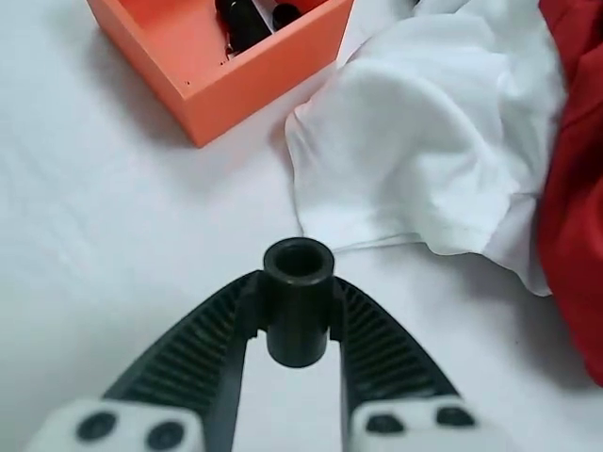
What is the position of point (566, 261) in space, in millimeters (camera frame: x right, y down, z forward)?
(115, 16, 190)

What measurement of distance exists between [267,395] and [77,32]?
0.219 metres

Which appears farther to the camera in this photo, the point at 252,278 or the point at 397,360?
the point at 252,278

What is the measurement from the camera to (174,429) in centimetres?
7.2

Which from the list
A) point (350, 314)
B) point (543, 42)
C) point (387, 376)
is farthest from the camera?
point (543, 42)

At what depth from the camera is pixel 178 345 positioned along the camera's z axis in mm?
98

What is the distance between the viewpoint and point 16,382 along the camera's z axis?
0.622 ft

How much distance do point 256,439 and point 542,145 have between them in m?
0.184

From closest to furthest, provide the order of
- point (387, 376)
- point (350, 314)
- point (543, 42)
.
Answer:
1. point (387, 376)
2. point (350, 314)
3. point (543, 42)

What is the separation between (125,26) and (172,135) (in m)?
0.056

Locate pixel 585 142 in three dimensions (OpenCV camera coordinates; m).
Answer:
(0.116, -0.035, 0.179)

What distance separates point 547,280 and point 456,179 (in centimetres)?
6.8

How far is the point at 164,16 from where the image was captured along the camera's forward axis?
24.1 centimetres

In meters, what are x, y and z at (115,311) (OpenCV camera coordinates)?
(-0.091, 0.040, 0.201)

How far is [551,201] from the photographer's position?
195 mm

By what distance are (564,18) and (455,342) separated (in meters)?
0.155

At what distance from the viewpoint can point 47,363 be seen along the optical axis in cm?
19.3

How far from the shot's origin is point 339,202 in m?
0.221

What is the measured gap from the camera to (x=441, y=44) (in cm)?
20.1

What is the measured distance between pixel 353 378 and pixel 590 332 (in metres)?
0.158

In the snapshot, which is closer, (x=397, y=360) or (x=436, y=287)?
(x=397, y=360)

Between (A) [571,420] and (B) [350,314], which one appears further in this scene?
(A) [571,420]

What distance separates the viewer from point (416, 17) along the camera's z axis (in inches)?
8.00
